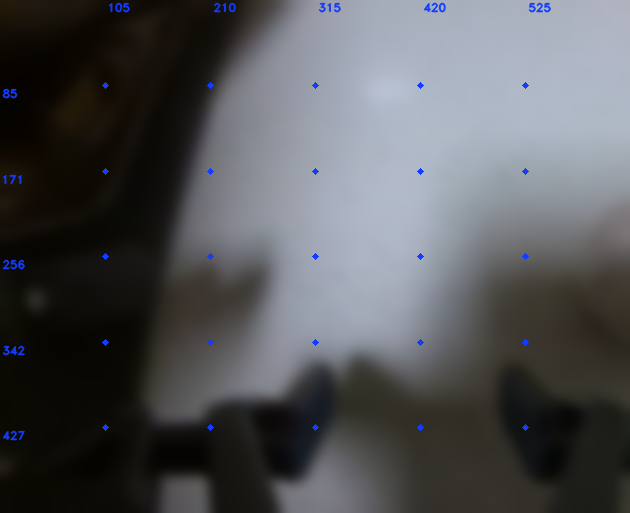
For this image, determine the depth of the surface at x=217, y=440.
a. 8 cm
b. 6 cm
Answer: a.
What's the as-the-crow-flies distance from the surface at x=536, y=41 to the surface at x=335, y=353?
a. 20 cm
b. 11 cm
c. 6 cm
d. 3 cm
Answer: a.
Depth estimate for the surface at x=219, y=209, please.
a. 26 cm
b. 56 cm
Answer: a.
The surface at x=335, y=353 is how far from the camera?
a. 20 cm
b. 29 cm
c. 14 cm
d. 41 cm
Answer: a.
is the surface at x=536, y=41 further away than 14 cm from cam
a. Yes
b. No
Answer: a.
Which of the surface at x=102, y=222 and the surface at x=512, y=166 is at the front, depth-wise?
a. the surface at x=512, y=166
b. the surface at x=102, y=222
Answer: a.
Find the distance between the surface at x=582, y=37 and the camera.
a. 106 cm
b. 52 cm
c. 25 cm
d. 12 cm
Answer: c.
